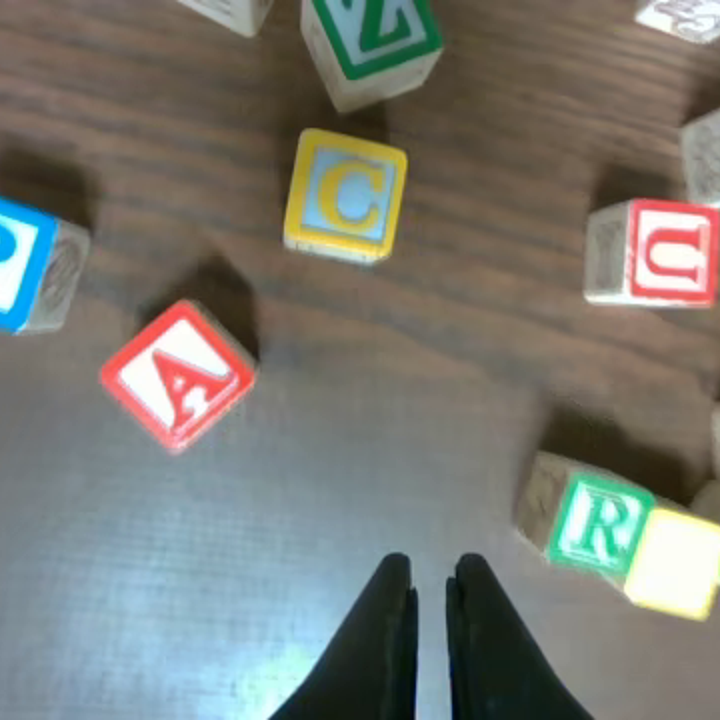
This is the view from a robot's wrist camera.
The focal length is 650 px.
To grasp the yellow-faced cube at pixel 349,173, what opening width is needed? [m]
Approx. 0.029 m.
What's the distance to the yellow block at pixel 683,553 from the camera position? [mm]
Approx. 206 mm.
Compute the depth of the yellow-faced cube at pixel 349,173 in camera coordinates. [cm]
Approx. 17.5 cm.
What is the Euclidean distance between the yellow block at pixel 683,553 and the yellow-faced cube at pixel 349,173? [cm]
Approx. 15.4 cm.
